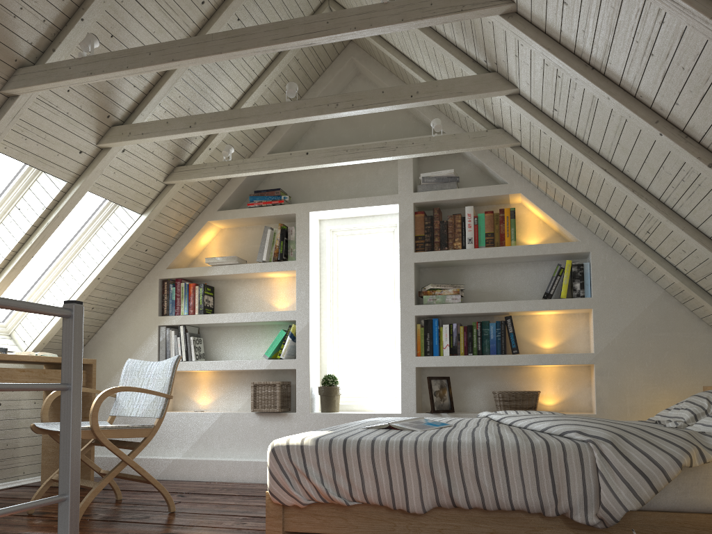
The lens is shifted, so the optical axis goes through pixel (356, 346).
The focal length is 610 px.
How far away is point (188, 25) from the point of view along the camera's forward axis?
302 cm

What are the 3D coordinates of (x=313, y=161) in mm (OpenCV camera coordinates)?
(-243, -1051, 3477)

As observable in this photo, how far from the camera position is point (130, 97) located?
10.2 feet

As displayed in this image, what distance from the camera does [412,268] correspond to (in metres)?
3.83

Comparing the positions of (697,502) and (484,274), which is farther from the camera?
(484,274)

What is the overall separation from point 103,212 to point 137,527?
2.09 m

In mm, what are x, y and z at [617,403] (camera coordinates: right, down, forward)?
(1481, 323, 3459)

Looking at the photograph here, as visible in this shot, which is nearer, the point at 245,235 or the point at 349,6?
the point at 349,6

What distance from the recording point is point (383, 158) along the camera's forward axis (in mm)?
3371

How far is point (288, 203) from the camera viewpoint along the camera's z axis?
419 centimetres

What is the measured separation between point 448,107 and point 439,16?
1605 mm

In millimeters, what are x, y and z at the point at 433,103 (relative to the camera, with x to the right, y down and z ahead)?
(345, -1082, 2719)

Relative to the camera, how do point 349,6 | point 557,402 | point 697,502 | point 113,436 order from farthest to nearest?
point 557,402, point 349,6, point 113,436, point 697,502

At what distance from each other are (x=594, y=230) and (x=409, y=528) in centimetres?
232

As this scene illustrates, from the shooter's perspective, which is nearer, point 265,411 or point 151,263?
point 265,411

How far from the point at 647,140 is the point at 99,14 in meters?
2.27

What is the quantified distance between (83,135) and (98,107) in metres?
0.16

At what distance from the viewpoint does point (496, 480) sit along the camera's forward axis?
5.92 feet

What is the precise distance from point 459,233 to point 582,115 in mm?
1485

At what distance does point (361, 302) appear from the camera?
429cm

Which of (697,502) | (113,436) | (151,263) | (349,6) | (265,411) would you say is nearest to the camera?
(697,502)

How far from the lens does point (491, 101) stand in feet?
9.81

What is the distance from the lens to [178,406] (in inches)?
175
